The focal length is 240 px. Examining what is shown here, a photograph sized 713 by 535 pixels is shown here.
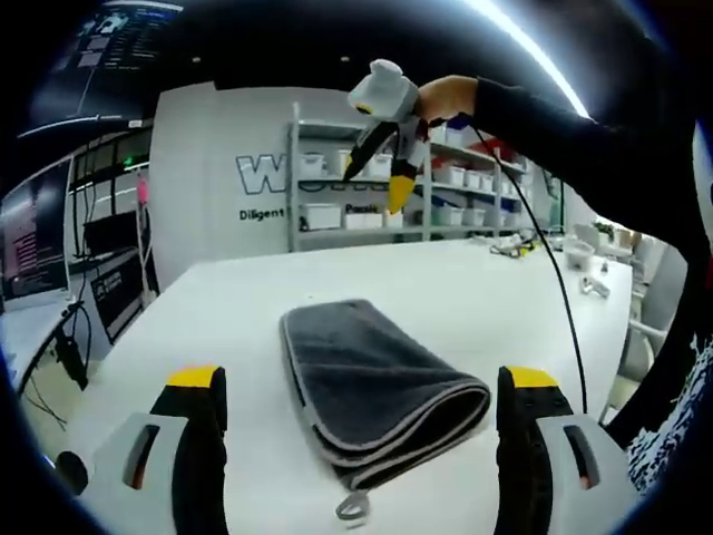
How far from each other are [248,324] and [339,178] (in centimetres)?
196.1

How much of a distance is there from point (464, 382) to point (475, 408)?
3.3 centimetres

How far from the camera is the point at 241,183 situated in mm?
2326

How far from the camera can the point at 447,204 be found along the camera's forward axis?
3.558m

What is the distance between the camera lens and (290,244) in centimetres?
268.5

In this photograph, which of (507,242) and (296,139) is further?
(296,139)

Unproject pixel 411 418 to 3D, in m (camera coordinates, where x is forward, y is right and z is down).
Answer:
(0.170, 0.044, 0.130)

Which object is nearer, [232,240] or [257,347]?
[257,347]

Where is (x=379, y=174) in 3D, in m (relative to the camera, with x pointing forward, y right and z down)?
(2.363, 0.197, -0.962)

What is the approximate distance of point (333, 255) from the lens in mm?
1026

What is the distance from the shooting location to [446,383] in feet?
0.647

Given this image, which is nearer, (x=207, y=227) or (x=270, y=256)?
(x=270, y=256)

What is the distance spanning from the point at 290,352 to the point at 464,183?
10.815 feet

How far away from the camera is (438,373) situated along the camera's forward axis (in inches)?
9.06

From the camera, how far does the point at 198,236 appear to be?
2.189m

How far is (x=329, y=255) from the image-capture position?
3.371 ft

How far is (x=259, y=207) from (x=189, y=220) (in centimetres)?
83.9
